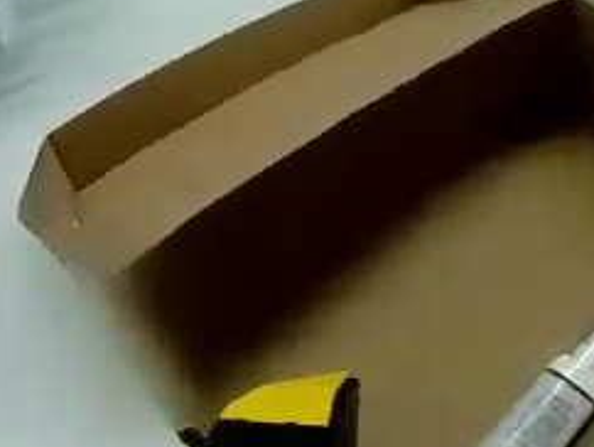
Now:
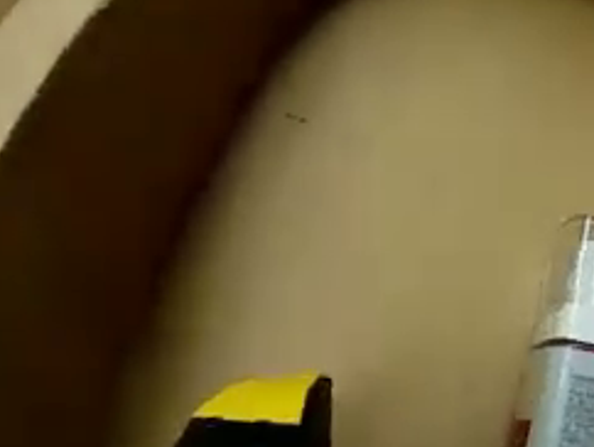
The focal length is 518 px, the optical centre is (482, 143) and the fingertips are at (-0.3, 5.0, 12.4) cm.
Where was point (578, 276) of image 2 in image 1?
[584, 346]
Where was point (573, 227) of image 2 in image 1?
out of view
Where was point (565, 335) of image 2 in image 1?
[560, 371]
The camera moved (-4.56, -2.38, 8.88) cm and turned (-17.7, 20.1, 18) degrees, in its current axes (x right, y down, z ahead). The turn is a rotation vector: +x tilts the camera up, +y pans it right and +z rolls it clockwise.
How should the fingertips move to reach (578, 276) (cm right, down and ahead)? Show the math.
In image 1: (584, 346)
Lens distortion: too large to triangulate
Depth ≈ 14.5 cm
Right of the camera = (x - centre x) · depth / focal length = (578 - 482) · 14.5 / 518 = 2.7 cm
Down from the camera = (y - centre y) · depth / focal length = (276 - 143) · 14.5 / 518 = 3.7 cm
From the fingertips = (right, down, depth) - fingertips = (2.7, 3.7, 14.5) - (-0.3, 5.0, 12.4) = (3.0, -1.3, 2.1) cm
Between the fingers? no
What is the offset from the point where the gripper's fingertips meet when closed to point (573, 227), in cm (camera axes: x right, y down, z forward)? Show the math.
In image 1: out of view, so can't triangulate
Depth ≈ 16.4 cm
Right of the camera = (x - centre x) · depth / focal length = (573 - 482) · 16.4 / 518 = 2.9 cm
Down from the camera = (y - centre y) · depth / focal length = (227 - 143) · 16.4 / 518 = 2.7 cm
From the fingertips = (right, down, depth) - fingertips = (2.9, 2.7, 16.4) - (-0.3, 5.0, 12.4) = (3.2, -2.3, 4.0) cm
Between the fingers? no
